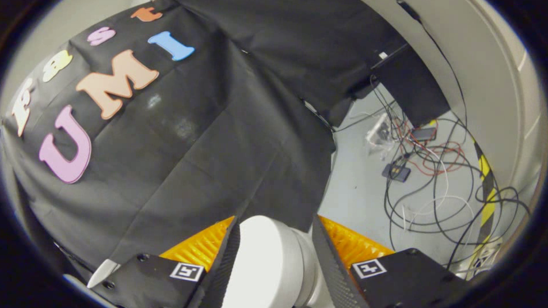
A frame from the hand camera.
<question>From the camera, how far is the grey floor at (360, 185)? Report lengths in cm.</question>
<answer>70.7</answer>
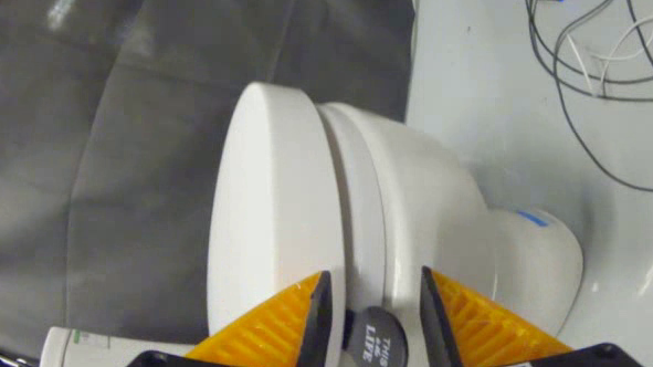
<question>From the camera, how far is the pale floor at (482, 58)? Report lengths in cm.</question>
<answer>58.6</answer>
